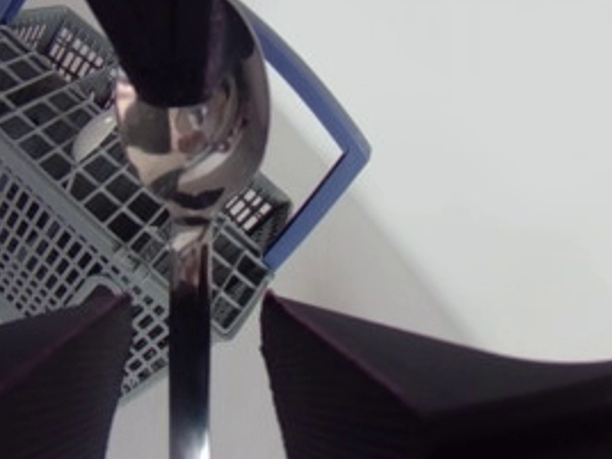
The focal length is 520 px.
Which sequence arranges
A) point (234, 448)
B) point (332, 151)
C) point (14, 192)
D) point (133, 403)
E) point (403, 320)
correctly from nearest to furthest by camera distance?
point (14, 192)
point (133, 403)
point (234, 448)
point (403, 320)
point (332, 151)

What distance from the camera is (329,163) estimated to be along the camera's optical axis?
777mm

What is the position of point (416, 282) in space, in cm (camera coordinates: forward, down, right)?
(74.3, 7.7, 16.2)

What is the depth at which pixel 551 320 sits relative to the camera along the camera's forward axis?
697 millimetres

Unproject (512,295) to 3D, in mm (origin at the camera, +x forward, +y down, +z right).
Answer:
(714, 100, 303)

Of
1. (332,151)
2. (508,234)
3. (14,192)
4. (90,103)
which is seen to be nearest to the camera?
(14,192)

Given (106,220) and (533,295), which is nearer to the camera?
(106,220)

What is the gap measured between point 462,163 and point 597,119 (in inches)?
8.02

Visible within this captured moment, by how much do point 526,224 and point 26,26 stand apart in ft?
2.118

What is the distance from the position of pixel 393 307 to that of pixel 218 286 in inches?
16.51

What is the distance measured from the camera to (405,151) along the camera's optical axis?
0.730m

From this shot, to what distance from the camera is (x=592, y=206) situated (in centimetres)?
63.8

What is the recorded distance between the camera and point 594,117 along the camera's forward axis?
0.608 metres

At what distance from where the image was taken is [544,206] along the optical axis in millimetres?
668

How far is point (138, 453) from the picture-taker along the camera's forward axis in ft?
0.955

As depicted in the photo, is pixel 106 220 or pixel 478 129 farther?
pixel 478 129

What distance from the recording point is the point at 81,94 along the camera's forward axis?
0.868ft

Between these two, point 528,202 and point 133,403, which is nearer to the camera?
point 133,403

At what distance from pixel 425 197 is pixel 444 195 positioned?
0.089 ft

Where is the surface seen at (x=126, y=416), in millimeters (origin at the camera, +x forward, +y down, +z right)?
(301, 122, -108)

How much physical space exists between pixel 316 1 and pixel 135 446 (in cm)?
65.0

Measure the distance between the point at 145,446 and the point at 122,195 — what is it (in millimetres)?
163

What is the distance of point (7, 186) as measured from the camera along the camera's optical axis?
22.2cm
